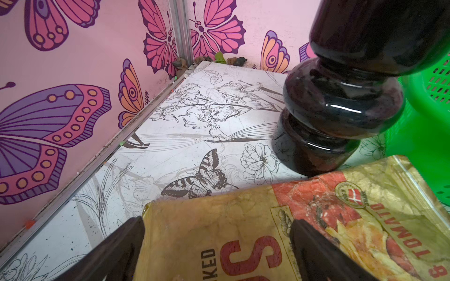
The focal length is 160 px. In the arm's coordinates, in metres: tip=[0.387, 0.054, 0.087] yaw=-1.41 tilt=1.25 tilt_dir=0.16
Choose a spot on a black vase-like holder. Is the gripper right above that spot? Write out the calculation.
Black vase-like holder: at (375, 41)
Where the gripper would land: (218, 250)
Error right in the picture ≈ 0.097 m
Error up in the picture ≈ 0.074 m
Picture right, in the arm's axes = (cos(yaw), sin(yaw)) = (cos(-1.41), sin(-1.41)) = (0.160, -0.987)
Picture up, in the arm's axes = (-sin(yaw), cos(yaw)) = (0.987, 0.160)
Move = error right · picture right + error up · picture up = 0.097 · (0.160, -0.987) + 0.074 · (0.987, 0.160) = (0.089, -0.084) m
Target = tip + move = (0.387, 0.054) + (0.089, -0.084) = (0.476, -0.030) m
Length of the move = √(0.089² + (-0.084)²) = 0.122 m
Lined up (within 0.02 m)? 0.122 ≥ 0.02, so no
